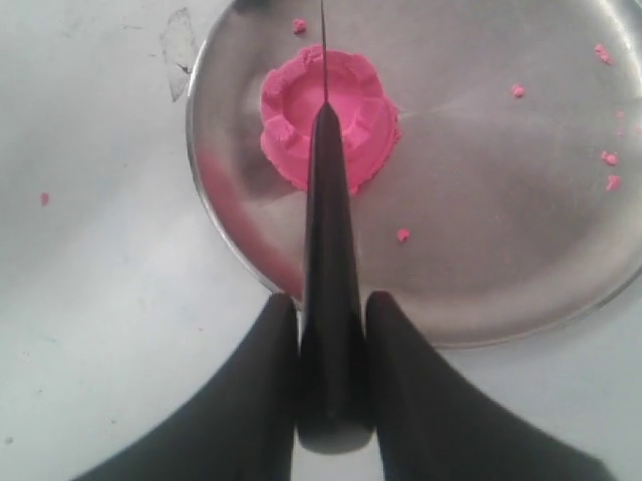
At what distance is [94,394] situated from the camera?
0.834 feet

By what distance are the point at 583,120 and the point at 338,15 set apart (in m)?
0.159

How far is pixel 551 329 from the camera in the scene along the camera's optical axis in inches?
9.12

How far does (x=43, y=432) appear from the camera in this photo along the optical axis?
250 millimetres

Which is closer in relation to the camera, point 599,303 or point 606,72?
point 599,303

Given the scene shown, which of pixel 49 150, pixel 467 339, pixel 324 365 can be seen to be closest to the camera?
pixel 324 365

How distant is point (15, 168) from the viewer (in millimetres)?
306

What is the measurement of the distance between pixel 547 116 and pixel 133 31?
0.269 metres

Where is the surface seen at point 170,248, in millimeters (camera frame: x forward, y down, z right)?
(279, 16, -84)

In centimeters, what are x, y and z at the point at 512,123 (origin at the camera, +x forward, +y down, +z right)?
(28.3, -5.4, 10.9)

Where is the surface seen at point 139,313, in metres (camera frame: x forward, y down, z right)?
(0.267, 0.051, -0.096)

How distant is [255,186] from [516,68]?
0.170m

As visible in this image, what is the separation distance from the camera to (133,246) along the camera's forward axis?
0.922 ft

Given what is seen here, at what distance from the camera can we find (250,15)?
0.308 metres

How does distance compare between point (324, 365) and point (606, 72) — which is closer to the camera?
point (324, 365)

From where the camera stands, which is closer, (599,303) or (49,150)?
(599,303)

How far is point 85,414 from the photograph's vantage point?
0.823 feet

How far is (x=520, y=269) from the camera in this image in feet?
0.826

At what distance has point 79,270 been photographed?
0.279 m

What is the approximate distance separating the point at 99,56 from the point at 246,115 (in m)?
0.118

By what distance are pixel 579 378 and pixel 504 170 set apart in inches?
4.36

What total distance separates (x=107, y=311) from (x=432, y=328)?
172 millimetres

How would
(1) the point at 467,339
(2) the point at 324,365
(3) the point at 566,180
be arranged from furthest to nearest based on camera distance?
(3) the point at 566,180 > (1) the point at 467,339 > (2) the point at 324,365
